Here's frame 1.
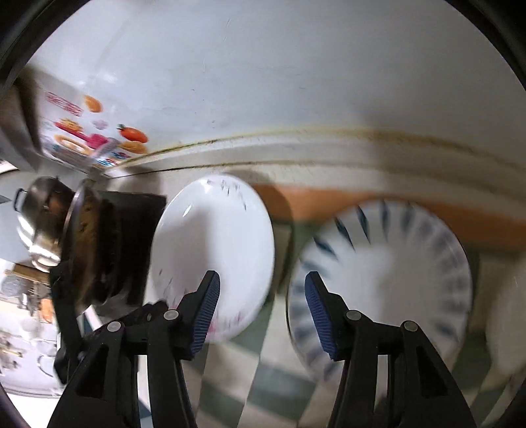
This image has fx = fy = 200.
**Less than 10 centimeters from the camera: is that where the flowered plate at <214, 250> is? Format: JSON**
{"value": false}

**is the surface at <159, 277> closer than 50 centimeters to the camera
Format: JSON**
{"value": true}

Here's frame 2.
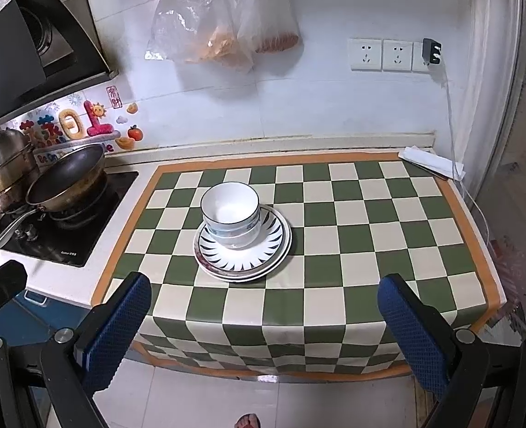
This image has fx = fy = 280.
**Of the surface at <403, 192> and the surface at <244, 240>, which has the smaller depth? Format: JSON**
{"value": "surface at <244, 240>"}

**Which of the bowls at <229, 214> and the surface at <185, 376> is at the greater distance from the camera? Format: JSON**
{"value": "surface at <185, 376>"}

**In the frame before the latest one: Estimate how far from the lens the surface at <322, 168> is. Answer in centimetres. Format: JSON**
{"value_cm": 23.0}

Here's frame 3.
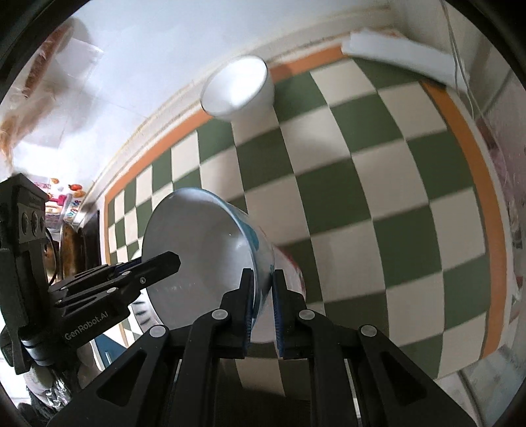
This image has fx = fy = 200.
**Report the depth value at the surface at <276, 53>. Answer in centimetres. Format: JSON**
{"value_cm": 27.8}

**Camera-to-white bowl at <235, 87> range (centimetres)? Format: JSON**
{"value_cm": 26.0}

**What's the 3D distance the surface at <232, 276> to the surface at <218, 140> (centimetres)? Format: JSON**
{"value_cm": 24.6}

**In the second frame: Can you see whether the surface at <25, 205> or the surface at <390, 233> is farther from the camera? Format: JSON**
{"value": "surface at <25, 205>"}

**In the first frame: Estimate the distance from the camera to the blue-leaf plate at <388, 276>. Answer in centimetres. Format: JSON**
{"value_cm": 16.9}

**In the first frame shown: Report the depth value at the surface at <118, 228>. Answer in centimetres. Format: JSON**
{"value_cm": 35.2}

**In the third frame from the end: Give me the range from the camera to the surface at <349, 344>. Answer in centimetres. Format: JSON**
{"value_cm": 6.1}

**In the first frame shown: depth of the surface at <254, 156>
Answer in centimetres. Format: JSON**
{"value_cm": 26.3}

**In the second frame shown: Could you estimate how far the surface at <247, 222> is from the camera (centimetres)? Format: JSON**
{"value_cm": 54.8}

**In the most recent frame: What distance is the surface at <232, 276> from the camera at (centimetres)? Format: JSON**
{"value_cm": 18.2}

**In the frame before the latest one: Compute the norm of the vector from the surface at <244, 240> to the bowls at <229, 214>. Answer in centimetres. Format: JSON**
{"value_cm": 6.5}

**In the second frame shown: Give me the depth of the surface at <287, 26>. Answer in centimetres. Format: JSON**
{"value_cm": 59.8}

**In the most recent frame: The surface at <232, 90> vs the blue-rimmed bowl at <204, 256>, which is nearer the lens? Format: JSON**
{"value": "blue-rimmed bowl at <204, 256>"}

